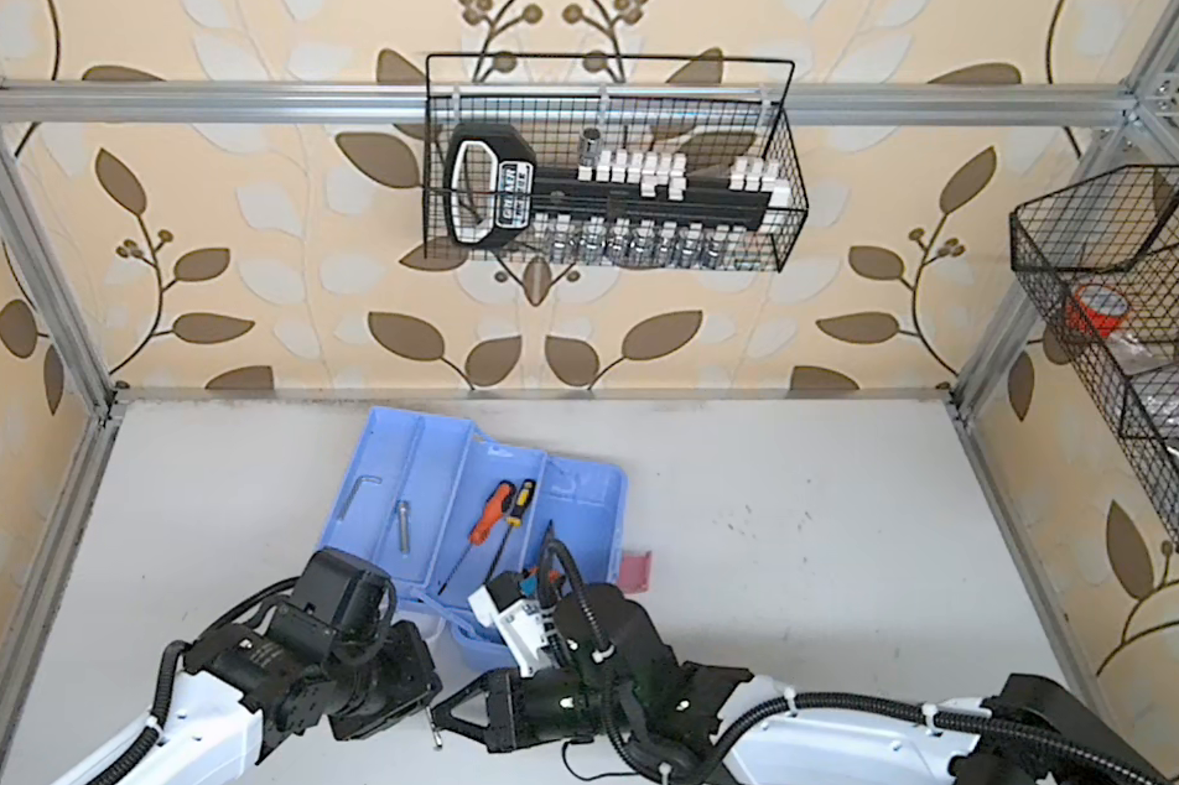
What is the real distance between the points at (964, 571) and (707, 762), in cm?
60.9
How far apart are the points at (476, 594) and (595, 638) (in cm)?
15.8
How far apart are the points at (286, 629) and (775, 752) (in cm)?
34.0
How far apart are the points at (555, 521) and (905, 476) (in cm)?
46.3
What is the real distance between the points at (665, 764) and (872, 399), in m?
0.778
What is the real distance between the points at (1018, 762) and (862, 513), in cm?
63.3
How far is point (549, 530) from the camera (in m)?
1.074
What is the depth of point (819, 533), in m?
1.092
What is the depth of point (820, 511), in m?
1.112
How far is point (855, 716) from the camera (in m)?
0.557
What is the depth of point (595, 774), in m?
0.742
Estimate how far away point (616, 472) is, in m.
1.062
